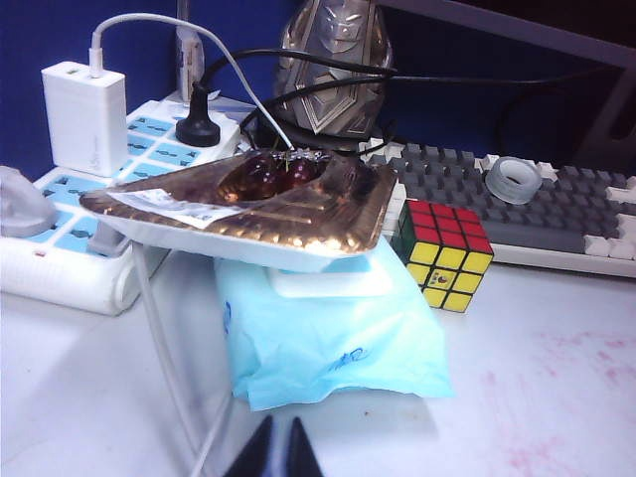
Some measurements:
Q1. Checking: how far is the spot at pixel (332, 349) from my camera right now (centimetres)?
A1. ~22.8 centimetres.

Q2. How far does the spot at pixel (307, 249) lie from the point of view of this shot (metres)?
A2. ~0.185 metres.

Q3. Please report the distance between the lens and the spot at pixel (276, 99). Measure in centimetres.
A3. ~48.2 centimetres.

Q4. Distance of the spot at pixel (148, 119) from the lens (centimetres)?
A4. ~42.0 centimetres.

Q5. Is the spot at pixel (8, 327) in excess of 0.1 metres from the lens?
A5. Yes.

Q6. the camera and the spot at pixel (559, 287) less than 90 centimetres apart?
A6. Yes.

